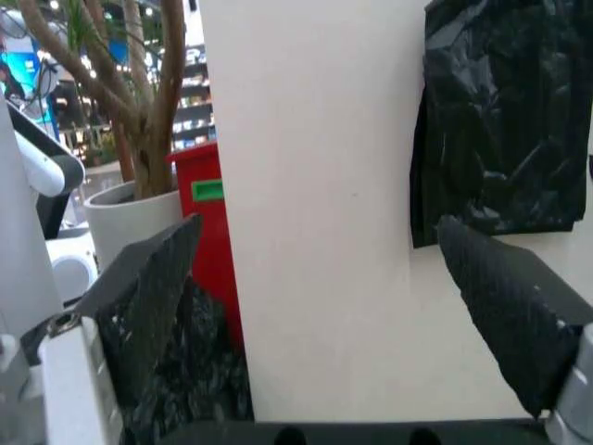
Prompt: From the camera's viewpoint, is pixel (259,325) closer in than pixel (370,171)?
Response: No.

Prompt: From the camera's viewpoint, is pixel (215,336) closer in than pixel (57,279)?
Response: Yes.

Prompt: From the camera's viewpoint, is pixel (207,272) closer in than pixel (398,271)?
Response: No.

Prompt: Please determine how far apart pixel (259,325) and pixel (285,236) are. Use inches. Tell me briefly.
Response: In the real scene, pixel (259,325) and pixel (285,236) are separated by 7 in, point to point.

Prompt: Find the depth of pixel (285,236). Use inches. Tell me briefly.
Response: Pixel (285,236) has a depth from the camera of 25 in.

